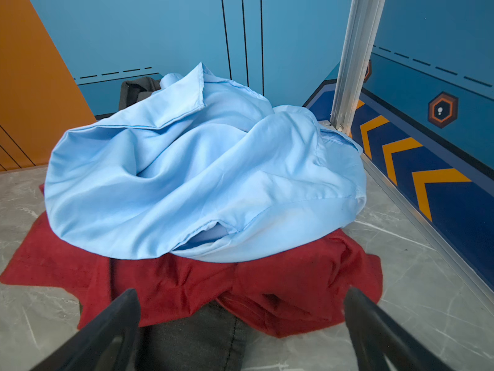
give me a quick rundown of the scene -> A pile of crumpled clothes sits on a grey marbled floor, with a light blue piece on top of a red one and dark fabric showing beneath. Behind it are blue and orange panels, with yellow chevrons on the right. Two dark gripper fingers reach in from the bottom edge.
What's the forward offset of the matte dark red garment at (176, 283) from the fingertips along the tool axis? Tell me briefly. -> About 8.4 cm, forward only.
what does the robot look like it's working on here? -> It looks like it's handling a pile of clothes, maybe to pick up or sort them.
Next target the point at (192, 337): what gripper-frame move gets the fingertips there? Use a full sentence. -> The point at (192, 337) is 4.4 cm to the left, 12.2 cm down and 5.0 cm forward.
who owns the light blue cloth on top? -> Can't tell from the photo.
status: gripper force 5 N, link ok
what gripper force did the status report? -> It reported a gripper force of 5 N.
